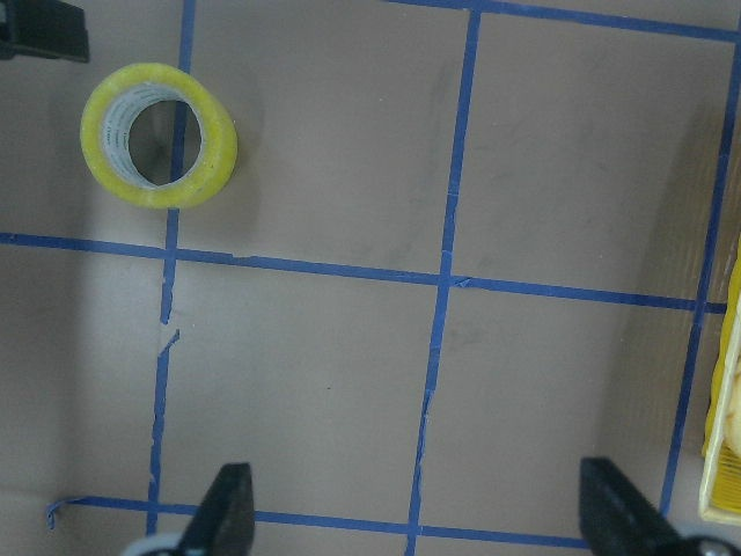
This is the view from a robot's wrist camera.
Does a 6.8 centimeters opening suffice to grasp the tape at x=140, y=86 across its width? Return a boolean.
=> False
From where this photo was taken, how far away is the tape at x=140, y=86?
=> Roughly 42.2 centimeters from the viewpoint.
